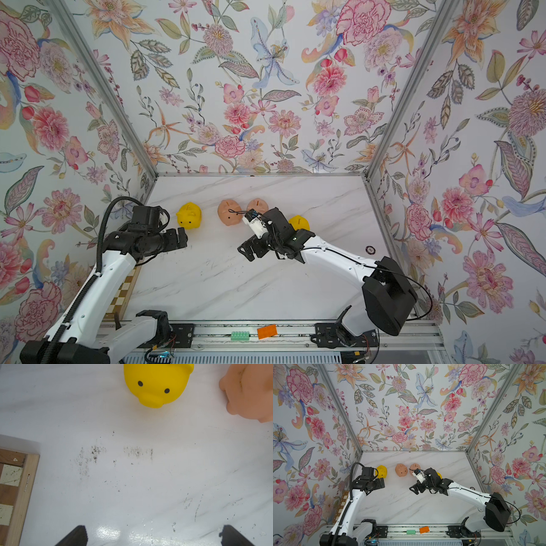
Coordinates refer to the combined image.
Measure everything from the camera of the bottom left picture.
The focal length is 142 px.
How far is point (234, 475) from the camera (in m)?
0.274
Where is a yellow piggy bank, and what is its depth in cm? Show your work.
Position in the image: (157, 368)
Edges: (123, 369), (193, 369)
Size in the image = 193 - 123 = 70 px
True size ≈ 8.9 cm
Depth = focal length * true size / size in the image = 142 * 8.9 / 70 = 18.1 cm
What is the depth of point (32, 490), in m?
0.227
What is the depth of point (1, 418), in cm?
22.7
